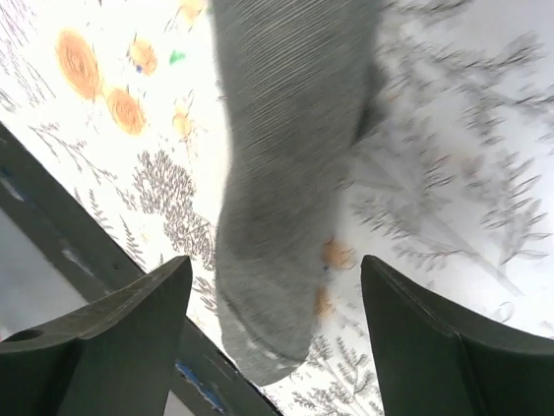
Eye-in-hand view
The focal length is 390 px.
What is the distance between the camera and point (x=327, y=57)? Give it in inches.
4.8 inches
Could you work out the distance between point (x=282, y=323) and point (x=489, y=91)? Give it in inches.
4.8 inches
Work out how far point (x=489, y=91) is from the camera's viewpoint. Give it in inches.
5.0 inches
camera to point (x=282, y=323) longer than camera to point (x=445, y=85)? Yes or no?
yes
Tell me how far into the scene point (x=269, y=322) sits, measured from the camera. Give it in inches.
6.8 inches
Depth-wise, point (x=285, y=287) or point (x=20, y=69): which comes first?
point (x=285, y=287)
